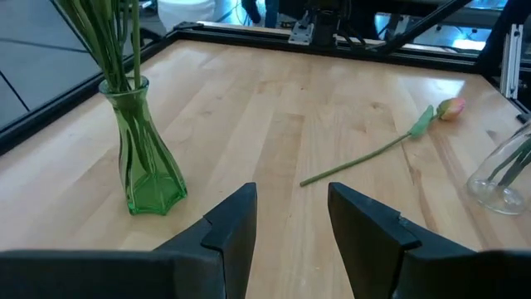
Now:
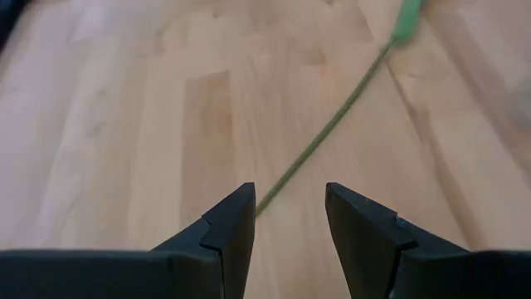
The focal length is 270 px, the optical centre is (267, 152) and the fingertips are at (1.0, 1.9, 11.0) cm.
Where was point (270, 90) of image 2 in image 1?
[328, 134]
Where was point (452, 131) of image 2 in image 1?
[432, 185]
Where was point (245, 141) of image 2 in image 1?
[306, 151]
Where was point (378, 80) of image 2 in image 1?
[395, 150]
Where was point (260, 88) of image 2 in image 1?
[322, 131]
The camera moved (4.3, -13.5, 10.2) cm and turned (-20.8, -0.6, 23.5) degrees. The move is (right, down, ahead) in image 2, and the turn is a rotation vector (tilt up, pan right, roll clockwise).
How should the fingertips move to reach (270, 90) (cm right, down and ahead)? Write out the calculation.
Same point in image 1: (328, 134)
Lens distortion: small
With the camera's turn undone = (328, 134) rotated by (20.8, 0.6, -23.5) degrees = (303, 3)
Parallax in y = 3 - 90 = -87 px
Pixels from centre = 3 - 152 = -149 px
Depth = (focal length * move down - pixels from centre * move ahead) / parallax = (270 * (-13.5) - (-149) * 10.2) / (-87) = (-3645 - (-1519.8)) / (-87) = -2125.2 / (-87) = 24.4 cm
Right of the camera = (x - centre x) * depth / focal length = (270 - 267) * 24.4 / 270 = 0.3 cm
Down from the camera = (y - centre y) * depth / focal length = (90 - 152) * 24.4 / 270 = -5.6 cm
From the fingertips = (right, down, depth) - fingertips = (0.3, -5.6, 24.4) - (1.0, 1.9, 11.0) = (-0.7, -7.5, 13.4) cm
Between the fingers? no
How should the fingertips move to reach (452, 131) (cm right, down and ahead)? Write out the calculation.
Same point in image 1: (432, 185)
Lens distortion: small
With the camera's turn undone = (432, 185) rotated by (20.8, 0.6, -23.5) degrees = (426, 12)
Parallax in y = 12 - 131 = -119 px
Pixels from centre = 12 - 152 = -140 px
Depth = (focal length * move down - pixels from centre * move ahead) / parallax = (270 * (-13.5) - (-140) * 10.2) / (-119) = (-3645 - (-1428)) / (-119) = -2217 / (-119) = 18.6 cm
Right of the camera ~ 12.9 cm
Down from the camera ~ -1.5 cm
From the fingertips = (right, down, depth) - fingertips = (12.9, -1.5, 18.6) - (1.0, 1.9, 11.0) = (11.9, -3.4, 7.6) cm
Between the fingers? no
